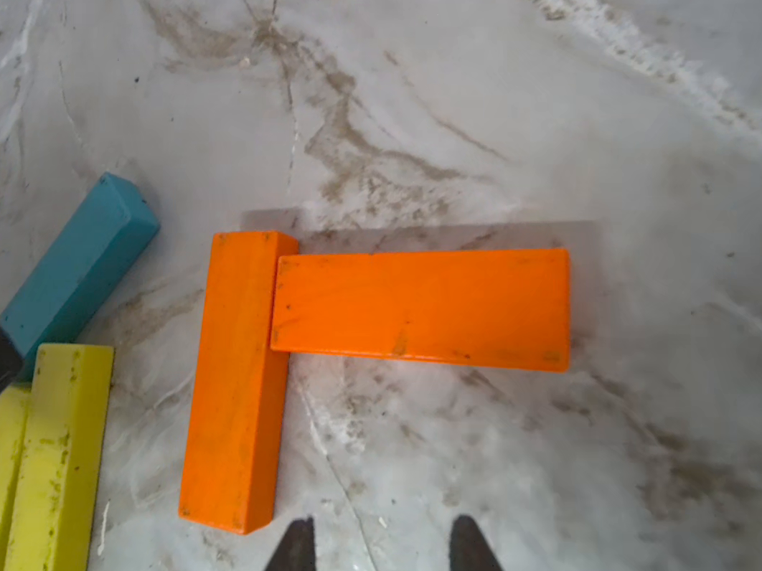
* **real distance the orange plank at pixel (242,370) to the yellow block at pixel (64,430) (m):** 0.089
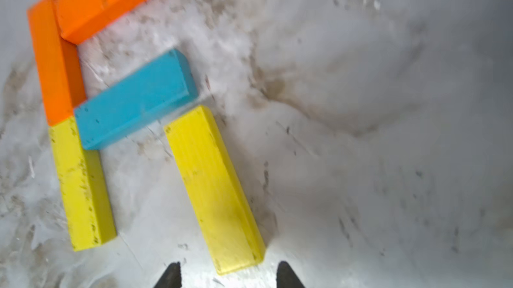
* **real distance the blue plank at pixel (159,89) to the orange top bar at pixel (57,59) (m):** 0.092
